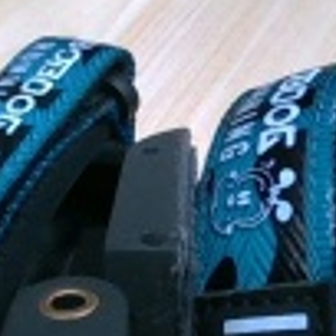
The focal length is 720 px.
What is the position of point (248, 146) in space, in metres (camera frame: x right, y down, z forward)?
(0.011, -0.003, 0.097)

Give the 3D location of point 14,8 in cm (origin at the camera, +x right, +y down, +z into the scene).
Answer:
(-5.1, -5.3, 24.0)

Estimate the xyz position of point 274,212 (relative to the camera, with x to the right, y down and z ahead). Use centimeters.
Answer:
(1.3, 0.5, 8.8)

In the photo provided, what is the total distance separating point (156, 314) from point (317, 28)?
0.687 ft

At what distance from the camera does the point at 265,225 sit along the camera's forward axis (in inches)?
3.43

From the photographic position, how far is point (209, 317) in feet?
0.271

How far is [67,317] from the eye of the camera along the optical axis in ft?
0.225

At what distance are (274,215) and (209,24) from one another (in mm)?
176

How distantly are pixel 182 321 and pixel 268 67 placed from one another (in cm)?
17.8

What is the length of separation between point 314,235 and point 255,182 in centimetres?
1.2

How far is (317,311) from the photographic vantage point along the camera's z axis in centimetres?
7.9

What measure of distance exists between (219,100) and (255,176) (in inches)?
5.45

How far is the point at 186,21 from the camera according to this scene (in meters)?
0.253

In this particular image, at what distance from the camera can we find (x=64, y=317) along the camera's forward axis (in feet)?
0.225

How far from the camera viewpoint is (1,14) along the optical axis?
9.29 inches

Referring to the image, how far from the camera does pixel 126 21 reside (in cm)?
24.7

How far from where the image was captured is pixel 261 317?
3.17 inches

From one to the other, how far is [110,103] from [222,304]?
0.177 ft
